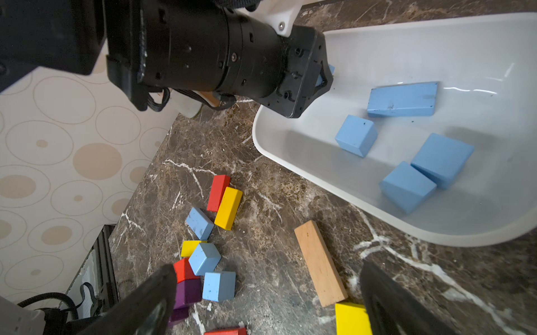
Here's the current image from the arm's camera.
Operator: sideways move needed to align with the long red block at (221, 180)? [cm]
Robot: Left: 8.3 centimetres
Operator: Which side would I find the blue cube at (442, 156) on relative to my fingers, left or right?
Robot: Right
Operator: For the tool to point directly at the blue cube at (442, 156), does it move up or down in the camera picture?
Robot: Up
